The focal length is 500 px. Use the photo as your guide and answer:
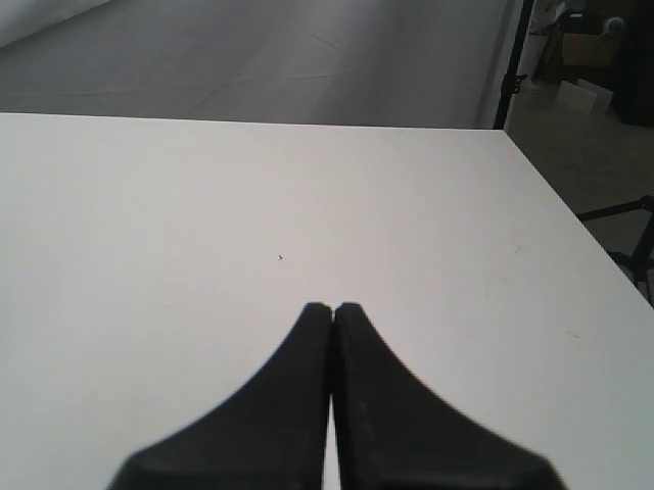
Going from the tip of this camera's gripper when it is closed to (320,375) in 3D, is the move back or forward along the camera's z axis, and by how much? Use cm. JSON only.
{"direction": "back", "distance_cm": 3.7}

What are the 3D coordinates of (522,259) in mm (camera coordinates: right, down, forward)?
(175, 31, 450)

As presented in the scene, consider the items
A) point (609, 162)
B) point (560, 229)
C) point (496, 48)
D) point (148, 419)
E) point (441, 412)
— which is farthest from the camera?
point (609, 162)

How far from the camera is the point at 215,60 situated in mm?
1153

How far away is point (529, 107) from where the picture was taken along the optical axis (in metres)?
2.850

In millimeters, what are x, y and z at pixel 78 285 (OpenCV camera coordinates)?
(-189, 46, 387)

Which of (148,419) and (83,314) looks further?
(83,314)

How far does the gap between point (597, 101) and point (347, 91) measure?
224.1cm

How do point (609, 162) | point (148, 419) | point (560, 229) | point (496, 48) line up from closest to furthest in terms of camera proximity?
point (148, 419)
point (560, 229)
point (496, 48)
point (609, 162)

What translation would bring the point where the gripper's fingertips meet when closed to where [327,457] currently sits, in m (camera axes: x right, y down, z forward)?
(-0.001, 0.098, 0.167)

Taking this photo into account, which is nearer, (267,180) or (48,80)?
(267,180)

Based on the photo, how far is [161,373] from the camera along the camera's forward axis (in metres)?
0.324

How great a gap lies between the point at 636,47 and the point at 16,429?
10.848 feet

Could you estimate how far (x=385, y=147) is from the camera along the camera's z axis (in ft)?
2.073

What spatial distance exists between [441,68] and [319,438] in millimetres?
1164

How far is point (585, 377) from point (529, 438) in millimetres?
72

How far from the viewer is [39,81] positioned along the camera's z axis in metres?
1.118

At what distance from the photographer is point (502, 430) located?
306mm

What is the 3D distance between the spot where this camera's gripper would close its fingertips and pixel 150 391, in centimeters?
23.2

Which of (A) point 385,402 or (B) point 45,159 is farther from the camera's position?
(B) point 45,159

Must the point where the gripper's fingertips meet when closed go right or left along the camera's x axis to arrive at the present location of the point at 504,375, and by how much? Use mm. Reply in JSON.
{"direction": "right", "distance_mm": 118}

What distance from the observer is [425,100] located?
46.19 inches

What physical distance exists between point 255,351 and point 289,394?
0.279 m

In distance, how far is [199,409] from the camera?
30.4 centimetres

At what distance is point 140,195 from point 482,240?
0.336 metres

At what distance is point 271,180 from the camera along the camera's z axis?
54.7 cm

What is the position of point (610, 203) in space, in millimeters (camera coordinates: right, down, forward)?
(1116, -83, 1995)
